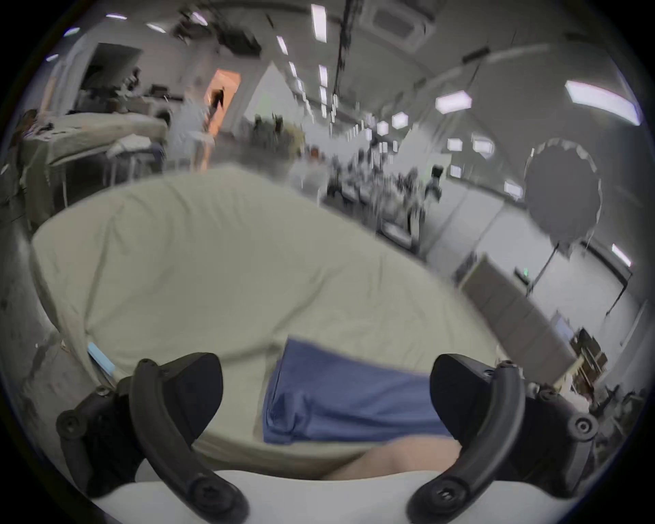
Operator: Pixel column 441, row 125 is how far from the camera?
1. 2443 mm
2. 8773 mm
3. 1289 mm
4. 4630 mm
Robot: 4
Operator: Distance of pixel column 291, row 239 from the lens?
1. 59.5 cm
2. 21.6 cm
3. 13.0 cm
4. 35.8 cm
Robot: 1
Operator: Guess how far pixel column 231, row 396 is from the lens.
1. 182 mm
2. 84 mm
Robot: 1
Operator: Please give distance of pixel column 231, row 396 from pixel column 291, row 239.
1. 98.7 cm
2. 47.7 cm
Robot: 2
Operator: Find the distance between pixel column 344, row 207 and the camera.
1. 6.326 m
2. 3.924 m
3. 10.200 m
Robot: 2
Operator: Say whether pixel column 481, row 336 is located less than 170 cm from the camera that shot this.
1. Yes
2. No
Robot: 1
